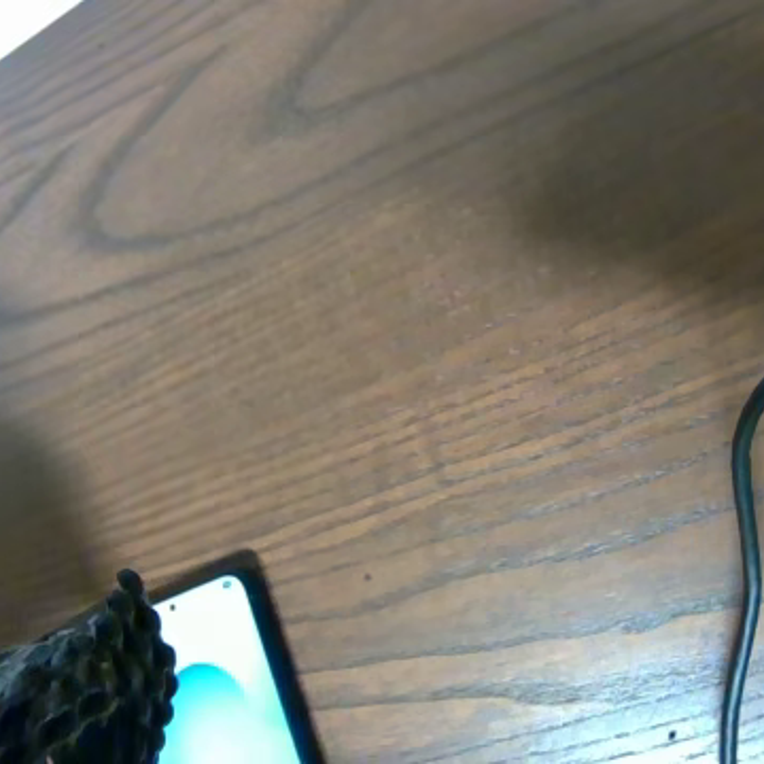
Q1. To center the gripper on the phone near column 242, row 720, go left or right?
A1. To line up with the phone near column 242, row 720, the gripper must shift left.

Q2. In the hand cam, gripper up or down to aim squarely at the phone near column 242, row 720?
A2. In this camera frame, the fingers aim at the phone near column 242, row 720 once they move down.

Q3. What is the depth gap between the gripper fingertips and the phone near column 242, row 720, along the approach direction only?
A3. Depth-wise, along the approach, the phone near column 242, row 720 lies in front of the fingers by 10.4 cm.

